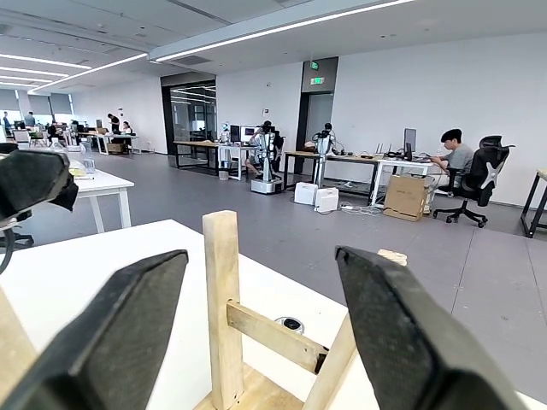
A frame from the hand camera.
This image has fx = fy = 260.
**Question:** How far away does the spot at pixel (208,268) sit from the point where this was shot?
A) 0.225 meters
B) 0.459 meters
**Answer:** A) 0.225 meters

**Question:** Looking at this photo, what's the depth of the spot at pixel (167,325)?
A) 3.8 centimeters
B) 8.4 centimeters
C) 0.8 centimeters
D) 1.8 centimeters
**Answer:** B) 8.4 centimeters

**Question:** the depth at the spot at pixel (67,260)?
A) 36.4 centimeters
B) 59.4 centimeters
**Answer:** B) 59.4 centimeters

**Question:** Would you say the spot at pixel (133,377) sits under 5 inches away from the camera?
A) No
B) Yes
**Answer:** B) Yes

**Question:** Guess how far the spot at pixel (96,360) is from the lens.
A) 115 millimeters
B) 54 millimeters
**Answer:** B) 54 millimeters

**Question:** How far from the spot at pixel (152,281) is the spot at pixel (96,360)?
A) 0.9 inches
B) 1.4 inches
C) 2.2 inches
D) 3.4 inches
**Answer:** A) 0.9 inches

